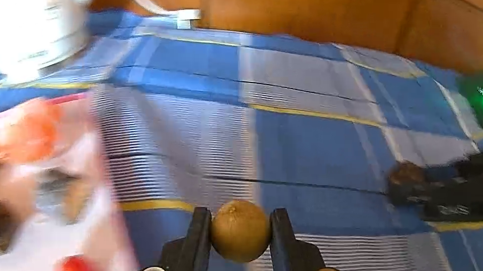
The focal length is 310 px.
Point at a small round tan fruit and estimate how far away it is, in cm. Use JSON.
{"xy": [240, 231], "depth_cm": 10.4}
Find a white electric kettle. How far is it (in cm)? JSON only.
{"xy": [30, 16], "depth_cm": 28.2}
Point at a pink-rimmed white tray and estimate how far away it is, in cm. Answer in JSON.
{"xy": [7, 257], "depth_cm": 16.0}
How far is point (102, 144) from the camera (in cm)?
25.6
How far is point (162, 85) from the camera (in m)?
0.340
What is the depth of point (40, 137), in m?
0.201
